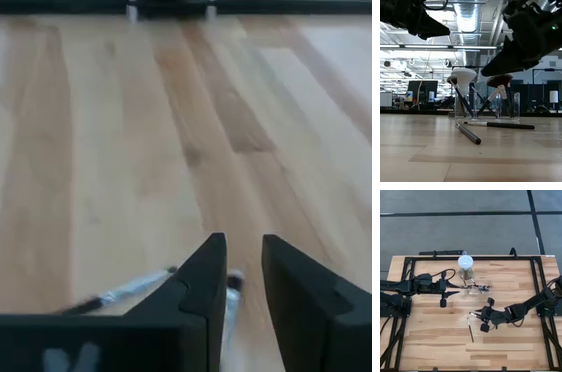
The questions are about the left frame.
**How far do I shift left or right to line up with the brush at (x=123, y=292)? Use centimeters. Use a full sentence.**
Taken left-right from the claw, the brush at (x=123, y=292) is located 6.2 centimeters to the left.

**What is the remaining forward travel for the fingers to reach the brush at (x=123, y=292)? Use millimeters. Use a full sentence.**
Ignoring sideways offset, the brush at (x=123, y=292) is ahead of the fingertips along the gripper's pointing direction by 65 millimeters.

